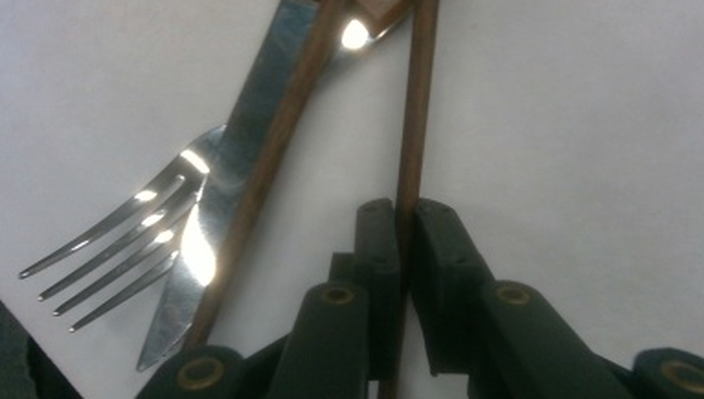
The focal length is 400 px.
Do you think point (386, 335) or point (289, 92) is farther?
point (289, 92)

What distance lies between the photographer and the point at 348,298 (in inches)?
2.67

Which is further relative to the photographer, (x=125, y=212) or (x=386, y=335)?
(x=125, y=212)

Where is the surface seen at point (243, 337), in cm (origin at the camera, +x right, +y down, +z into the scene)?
(-3.1, 3.9, 11.5)

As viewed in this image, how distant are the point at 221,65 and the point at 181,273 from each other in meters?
0.060

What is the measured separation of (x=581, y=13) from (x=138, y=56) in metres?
0.127

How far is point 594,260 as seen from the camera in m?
0.108

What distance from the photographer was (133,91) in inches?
4.67

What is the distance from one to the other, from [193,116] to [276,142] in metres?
0.029

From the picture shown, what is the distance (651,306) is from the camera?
0.348ft

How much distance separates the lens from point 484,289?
0.226 feet

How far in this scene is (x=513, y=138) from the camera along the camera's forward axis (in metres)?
0.110

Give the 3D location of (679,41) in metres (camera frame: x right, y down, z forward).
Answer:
(0.090, -0.044, 0.107)

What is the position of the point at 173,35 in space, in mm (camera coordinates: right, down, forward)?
(-52, -48, 118)

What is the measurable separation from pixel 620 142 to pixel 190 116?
4.79 inches

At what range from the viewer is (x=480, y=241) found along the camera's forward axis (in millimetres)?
110

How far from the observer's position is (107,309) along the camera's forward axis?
117 millimetres

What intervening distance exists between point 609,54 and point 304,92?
3.35 inches

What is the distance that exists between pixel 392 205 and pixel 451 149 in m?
0.026

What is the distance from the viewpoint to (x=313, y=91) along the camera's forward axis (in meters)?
0.114

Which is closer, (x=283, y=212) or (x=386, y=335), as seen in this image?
(x=386, y=335)
